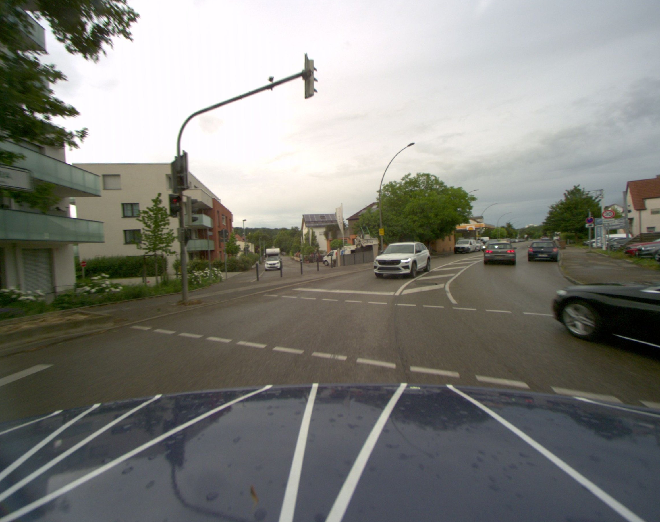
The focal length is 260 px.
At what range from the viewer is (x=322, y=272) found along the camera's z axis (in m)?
17.0

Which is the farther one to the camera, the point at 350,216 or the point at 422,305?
the point at 350,216

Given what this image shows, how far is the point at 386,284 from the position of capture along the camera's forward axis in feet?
37.6

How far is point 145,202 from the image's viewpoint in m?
27.1

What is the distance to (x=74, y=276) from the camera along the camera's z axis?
15644 mm

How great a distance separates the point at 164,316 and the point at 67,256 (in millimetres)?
14822

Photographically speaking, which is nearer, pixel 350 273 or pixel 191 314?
pixel 191 314

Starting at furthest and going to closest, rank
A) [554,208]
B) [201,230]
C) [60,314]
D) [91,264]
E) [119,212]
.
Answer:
1. [554,208]
2. [201,230]
3. [119,212]
4. [91,264]
5. [60,314]

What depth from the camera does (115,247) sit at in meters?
26.7

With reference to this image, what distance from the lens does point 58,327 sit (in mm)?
4929

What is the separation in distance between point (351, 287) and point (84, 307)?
8805mm

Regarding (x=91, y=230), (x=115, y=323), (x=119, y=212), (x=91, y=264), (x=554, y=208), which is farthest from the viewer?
(x=554, y=208)

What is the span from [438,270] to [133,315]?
49.8 feet

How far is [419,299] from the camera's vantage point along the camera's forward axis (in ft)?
27.1

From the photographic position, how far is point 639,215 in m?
46.2

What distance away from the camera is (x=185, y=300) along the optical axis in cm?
858

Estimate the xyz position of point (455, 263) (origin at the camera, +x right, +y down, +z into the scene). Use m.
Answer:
(9.13, 0.18, 19.76)

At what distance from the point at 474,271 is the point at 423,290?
705 cm

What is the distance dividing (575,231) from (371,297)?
2002 inches

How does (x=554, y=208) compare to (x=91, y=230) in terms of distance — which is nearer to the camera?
(x=91, y=230)

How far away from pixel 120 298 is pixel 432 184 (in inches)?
1362

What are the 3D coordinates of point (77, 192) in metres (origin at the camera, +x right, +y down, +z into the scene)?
(-14.10, -3.84, 13.72)

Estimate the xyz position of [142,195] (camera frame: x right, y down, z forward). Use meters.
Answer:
(-20.29, -7.11, 26.97)
